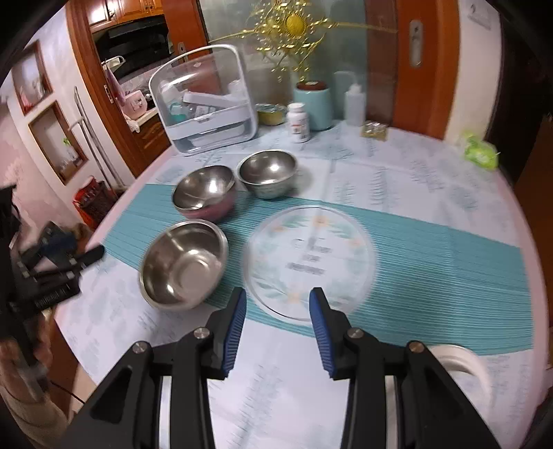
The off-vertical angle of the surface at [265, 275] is 89 deg.
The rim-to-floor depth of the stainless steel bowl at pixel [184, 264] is 4.9 cm.
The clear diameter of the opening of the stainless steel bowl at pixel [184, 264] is 13.8 cm.
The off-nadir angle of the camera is 40 deg.
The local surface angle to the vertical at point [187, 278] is 86 deg.
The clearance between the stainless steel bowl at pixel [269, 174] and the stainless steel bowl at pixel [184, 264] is 8.5 cm.
